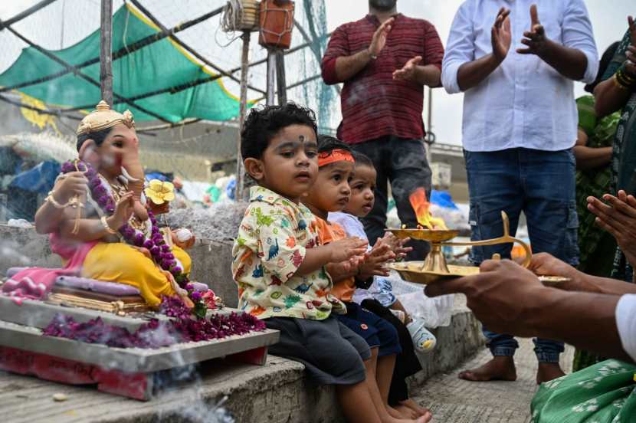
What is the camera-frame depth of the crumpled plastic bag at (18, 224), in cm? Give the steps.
Opposite edges: (7, 222), (32, 225)
Actual span across the view ≈ 14.6 cm
Span in pixels = sqrt((32 - 7)^2 + (225 - 222)^2) = 25 px
Focal length ≈ 630 px
Distance = focal length * actual span / span in pixels = 630 * 14.6 / 25 = 367.9 cm
